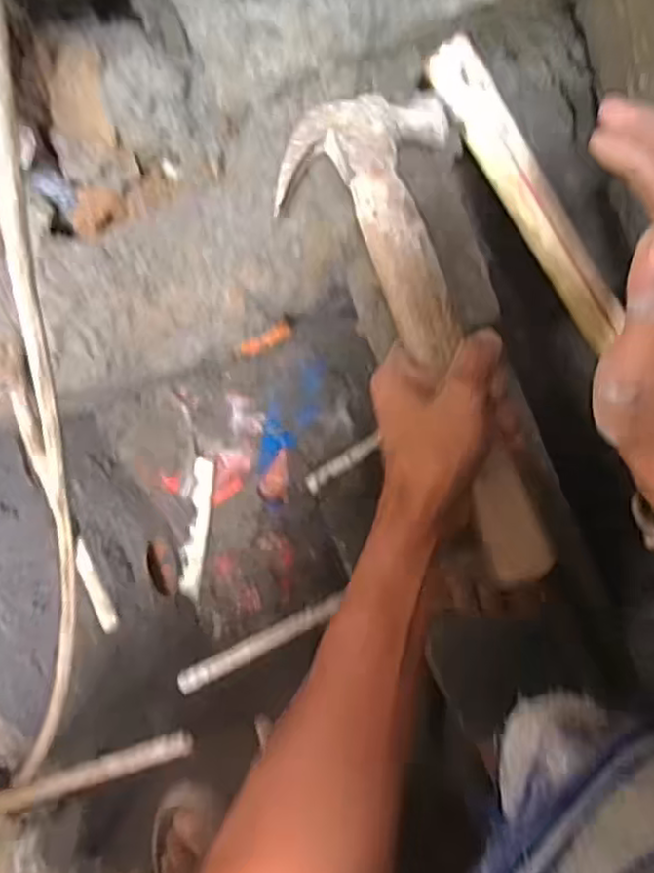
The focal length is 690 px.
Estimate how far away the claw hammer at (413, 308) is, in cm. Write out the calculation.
Edges: (379, 95), (500, 587)
Actual size parallel to the image plane: about 30.3 cm
Apparent size = sqrt((500 - 379)^2 + (587 - 95)^2) = 507 px
Distance = focal length * actual size / apparent size = 690 * 30.3 / 507 = 41.2 cm
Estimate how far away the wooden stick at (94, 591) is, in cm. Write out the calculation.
Edges: (76, 541), (114, 632)
Actual size parallel to the image plane: about 6.5 cm
Apparent size = sqrt((114 - 76)^2 + (632 - 541)^2) = 99 px
Distance = focal length * actual size / apparent size = 690 * 6.5 / 99 = 45.3 cm
